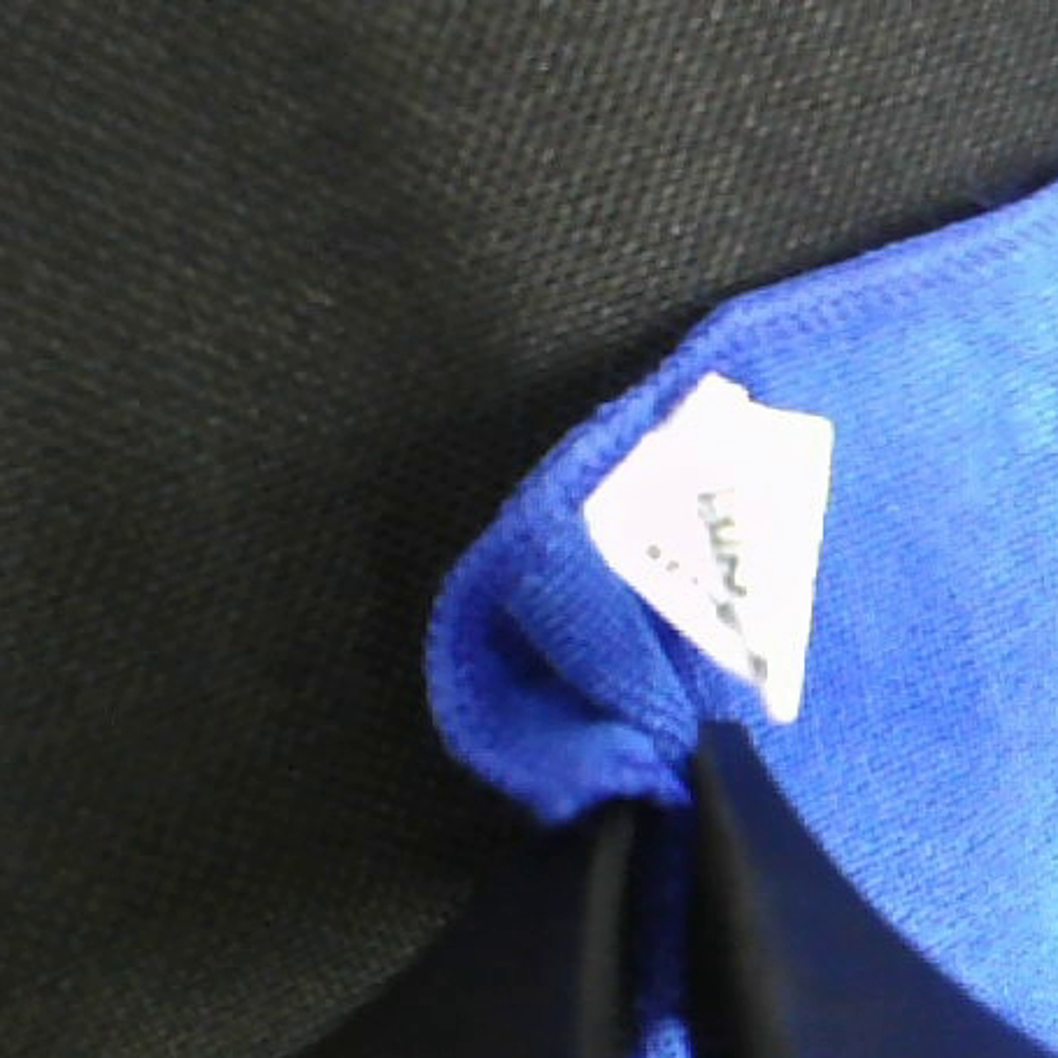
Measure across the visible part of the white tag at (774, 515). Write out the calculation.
Actual size ≈ 2.4 cm
Endpoints: (675, 624), (828, 456)
Apparent size = √((828 - 675)² + (624 - 456)²) = 227 px
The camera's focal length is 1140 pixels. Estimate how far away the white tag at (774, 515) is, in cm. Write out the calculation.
Depth = focal length × actual size / apparent size = 1140 × 2.4 / 227 = 12.1 cm
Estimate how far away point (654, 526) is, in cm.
11.1
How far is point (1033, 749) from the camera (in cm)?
13.1
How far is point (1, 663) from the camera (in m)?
0.10
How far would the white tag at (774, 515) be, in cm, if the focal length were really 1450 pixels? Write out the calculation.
Depth = focal length × actual size / apparent size = 1450 × 2.4 / 227 = 15.3 cm
